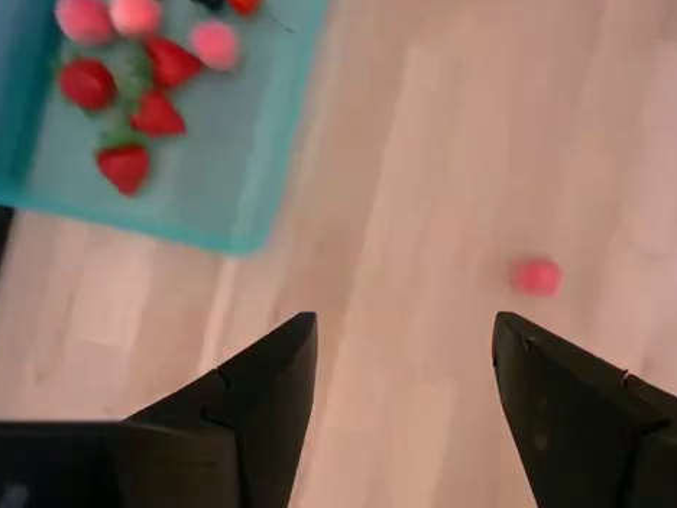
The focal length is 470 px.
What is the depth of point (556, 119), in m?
0.36
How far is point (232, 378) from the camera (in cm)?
7.2
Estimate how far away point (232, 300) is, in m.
0.33
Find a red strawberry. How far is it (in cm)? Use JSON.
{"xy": [177, 64], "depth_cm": 31.0}
